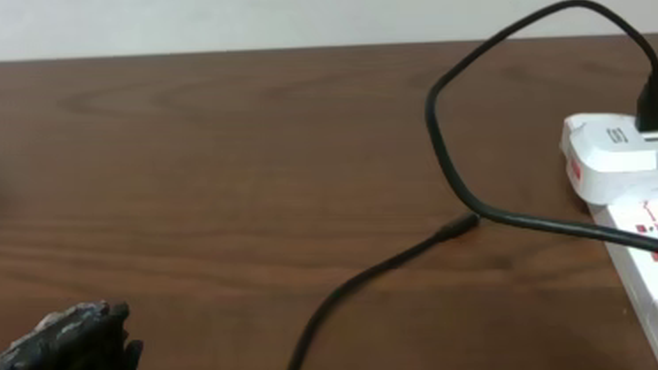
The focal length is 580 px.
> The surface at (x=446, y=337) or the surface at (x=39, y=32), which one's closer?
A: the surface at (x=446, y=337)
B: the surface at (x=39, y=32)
A: the surface at (x=446, y=337)
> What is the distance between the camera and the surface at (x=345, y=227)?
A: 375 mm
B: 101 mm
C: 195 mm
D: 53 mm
A: 375 mm
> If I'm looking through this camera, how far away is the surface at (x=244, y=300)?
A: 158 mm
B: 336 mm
B: 336 mm
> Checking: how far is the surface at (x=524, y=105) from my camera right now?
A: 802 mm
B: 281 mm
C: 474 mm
C: 474 mm
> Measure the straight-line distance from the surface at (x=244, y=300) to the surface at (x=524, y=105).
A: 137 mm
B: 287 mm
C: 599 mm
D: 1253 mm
B: 287 mm
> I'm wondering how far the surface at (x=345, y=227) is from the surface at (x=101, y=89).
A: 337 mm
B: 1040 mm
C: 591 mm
A: 337 mm
